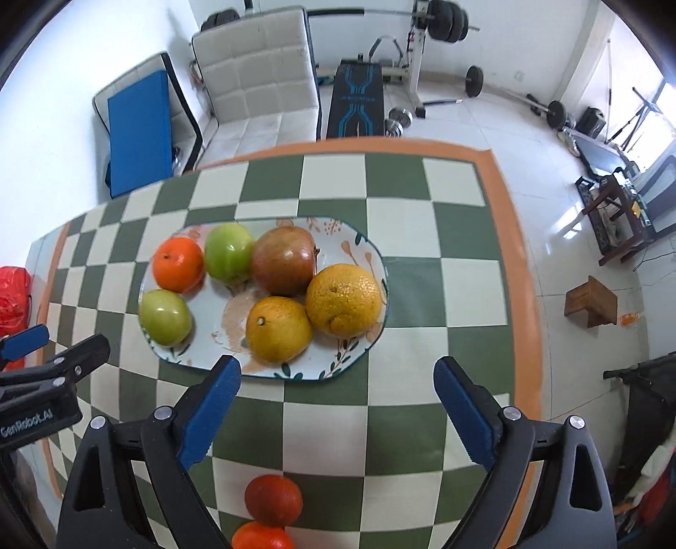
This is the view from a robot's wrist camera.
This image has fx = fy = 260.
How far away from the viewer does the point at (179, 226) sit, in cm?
I'd estimate 30.2 centimeters.
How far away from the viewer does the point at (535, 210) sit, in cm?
I'd estimate 109.2 centimeters.
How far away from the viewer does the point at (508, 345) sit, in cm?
I'd estimate 23.1 centimeters.
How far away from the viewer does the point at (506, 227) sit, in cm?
I'd estimate 27.1 centimeters.
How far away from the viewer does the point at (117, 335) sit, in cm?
I'd estimate 25.9 centimeters.
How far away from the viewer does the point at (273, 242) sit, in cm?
I'd estimate 21.0 centimeters.
